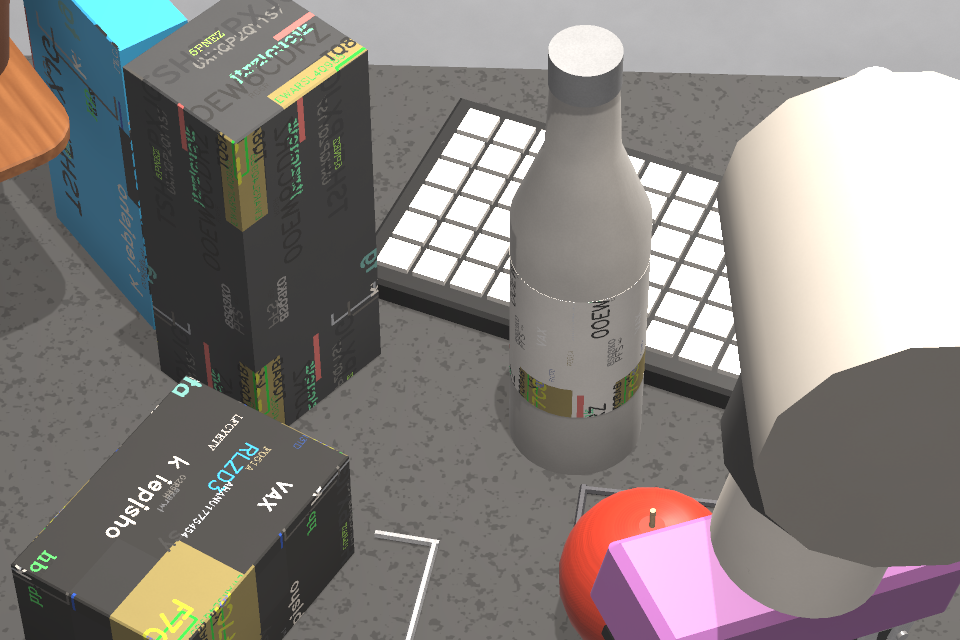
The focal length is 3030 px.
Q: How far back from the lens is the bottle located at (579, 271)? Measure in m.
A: about 1.26 metres
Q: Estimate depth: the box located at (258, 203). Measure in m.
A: about 1.26 metres
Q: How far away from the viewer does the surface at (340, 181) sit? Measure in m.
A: about 1.30 metres
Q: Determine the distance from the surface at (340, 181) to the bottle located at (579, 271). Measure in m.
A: about 0.12 metres
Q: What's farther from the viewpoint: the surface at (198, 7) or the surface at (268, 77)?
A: the surface at (198, 7)
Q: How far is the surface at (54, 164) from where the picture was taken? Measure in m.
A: about 1.43 metres
